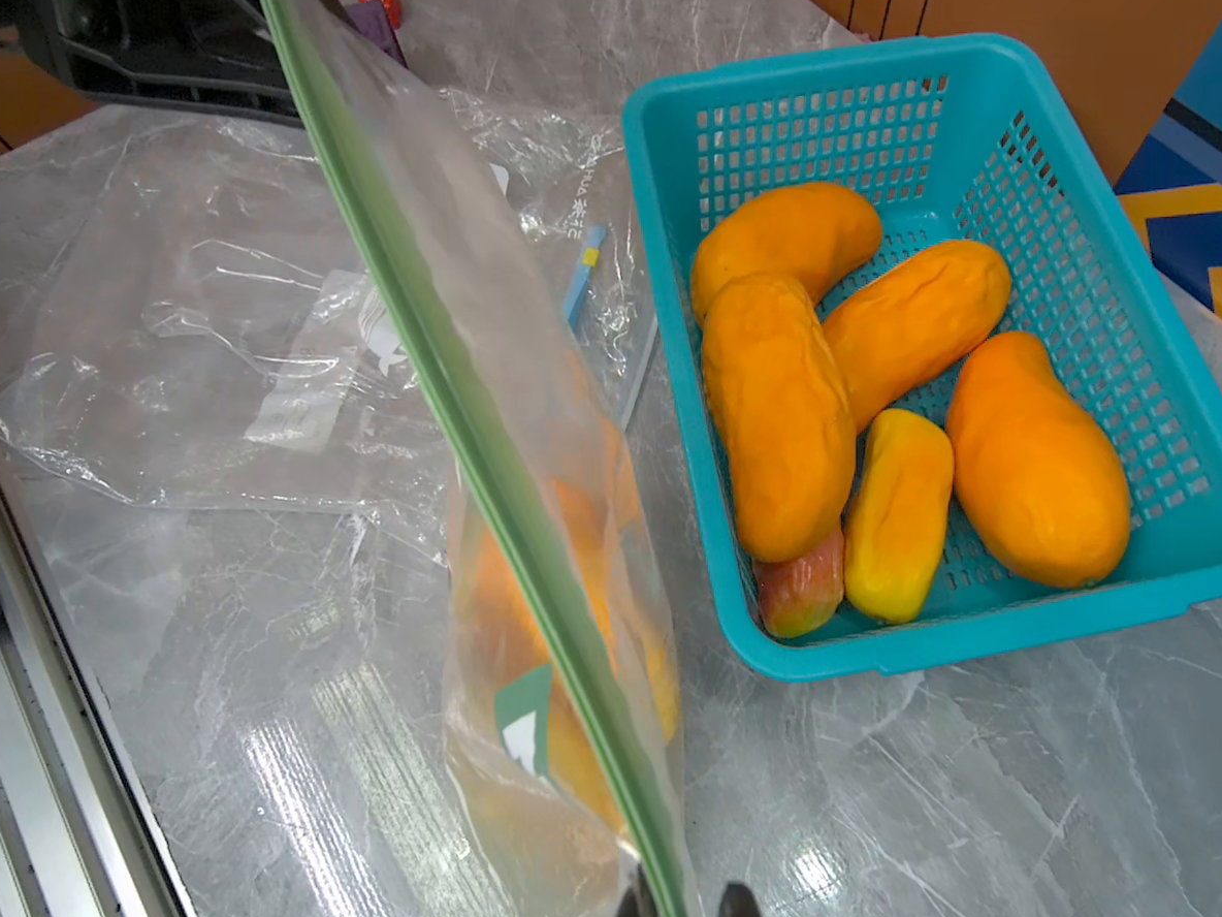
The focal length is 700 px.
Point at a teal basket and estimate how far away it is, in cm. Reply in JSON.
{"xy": [934, 124], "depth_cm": 46.7}
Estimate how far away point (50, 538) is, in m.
0.429
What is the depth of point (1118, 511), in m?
0.352
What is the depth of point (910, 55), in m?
0.432
